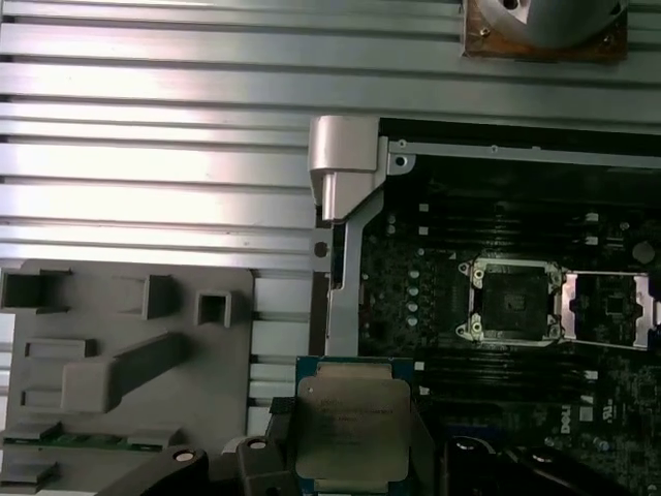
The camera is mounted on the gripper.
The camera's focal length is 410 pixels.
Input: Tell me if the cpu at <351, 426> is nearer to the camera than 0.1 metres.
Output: no
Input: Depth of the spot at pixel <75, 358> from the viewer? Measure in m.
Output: Approximately 0.363 metres.
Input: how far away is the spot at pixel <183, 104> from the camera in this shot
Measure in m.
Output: It's roughly 0.396 metres from the lens.
